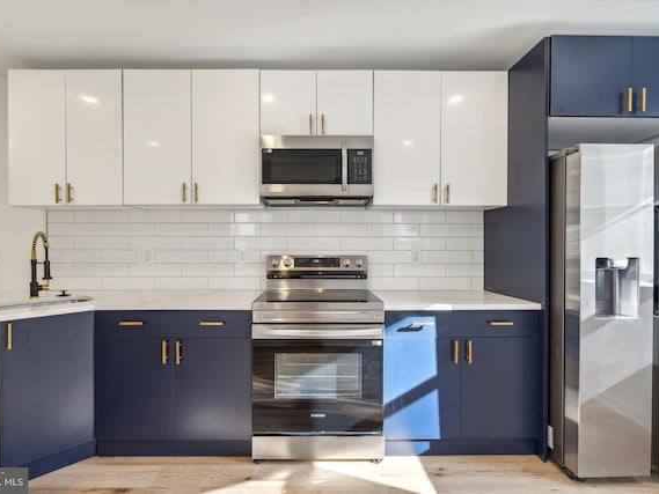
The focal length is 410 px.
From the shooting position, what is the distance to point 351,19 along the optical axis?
2.17 meters

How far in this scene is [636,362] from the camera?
2.11 metres

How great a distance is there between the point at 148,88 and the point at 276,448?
229 centimetres

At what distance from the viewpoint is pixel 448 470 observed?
2.27m

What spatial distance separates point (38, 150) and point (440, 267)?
278 centimetres

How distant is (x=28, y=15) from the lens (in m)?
2.09

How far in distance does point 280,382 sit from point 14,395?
133 centimetres

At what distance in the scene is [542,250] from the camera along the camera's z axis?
7.50 ft

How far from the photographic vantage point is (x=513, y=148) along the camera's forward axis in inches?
101

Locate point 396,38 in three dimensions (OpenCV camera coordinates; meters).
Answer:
(0.39, -1.21, 2.39)

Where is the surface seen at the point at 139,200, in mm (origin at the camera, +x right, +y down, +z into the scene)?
(-1204, -293, 2563)

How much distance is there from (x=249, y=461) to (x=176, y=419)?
0.48 m

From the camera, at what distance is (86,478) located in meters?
2.12

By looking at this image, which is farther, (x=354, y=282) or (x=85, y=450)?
(x=354, y=282)

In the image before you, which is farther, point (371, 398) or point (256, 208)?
point (256, 208)

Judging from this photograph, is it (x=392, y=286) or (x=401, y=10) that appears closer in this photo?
(x=401, y=10)

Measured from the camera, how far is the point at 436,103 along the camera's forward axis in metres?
2.63

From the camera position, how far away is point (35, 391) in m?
2.07

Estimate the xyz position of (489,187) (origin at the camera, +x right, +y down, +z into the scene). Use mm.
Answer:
(1017, -376, 2644)

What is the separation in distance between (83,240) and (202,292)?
947mm

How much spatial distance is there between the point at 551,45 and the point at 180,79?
2.16 m
